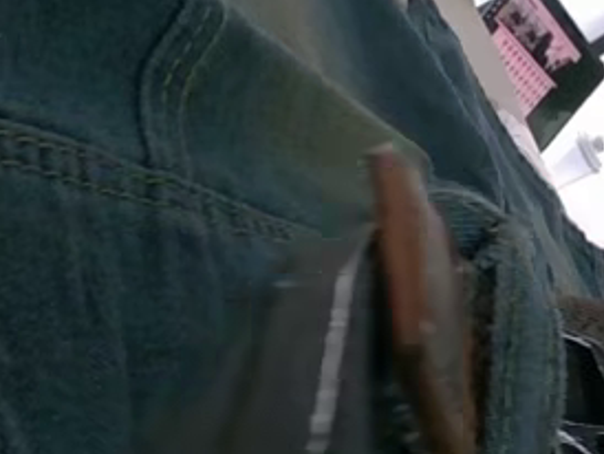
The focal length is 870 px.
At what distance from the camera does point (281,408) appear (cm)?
About 7 centimeters
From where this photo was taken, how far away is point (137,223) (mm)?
About 164 millimeters
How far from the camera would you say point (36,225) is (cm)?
About 14 centimeters
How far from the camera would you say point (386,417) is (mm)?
About 89 millimeters
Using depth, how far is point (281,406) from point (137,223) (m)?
About 0.10 meters
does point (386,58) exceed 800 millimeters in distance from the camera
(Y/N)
N
